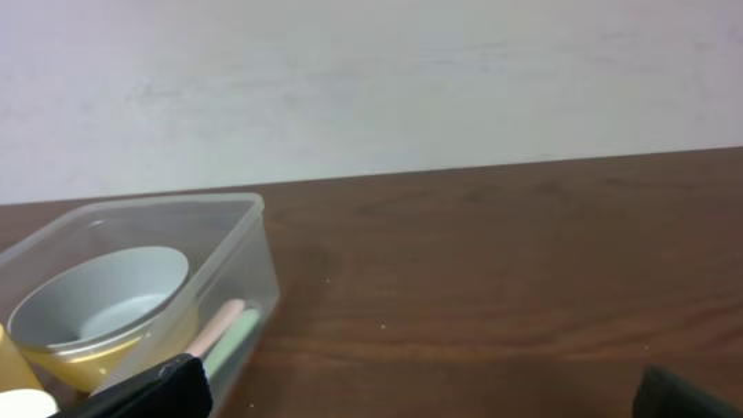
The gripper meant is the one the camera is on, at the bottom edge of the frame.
Prompt: Looking at the image, is the container at (203, 224) situated on the gripper's left or right?
Response: left

Prompt: Question for the scene: gripper goes 10 centimeters ahead in its facing direction — is the container at (203, 224) still beyond it?
Response: Yes.

